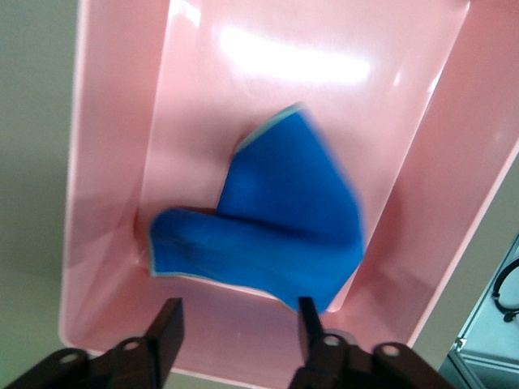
What's the z-distance of the pink bin at (408, 83) from the camera? Answer: Approximately 24.9 cm
vertical offset of the pink bin at (408, 83) from the tool axis in the gripper's own frame? Answer: 13.9 cm up
lateral delta fingertips to the pink bin at (408, 83) Answer: 12.9 cm right
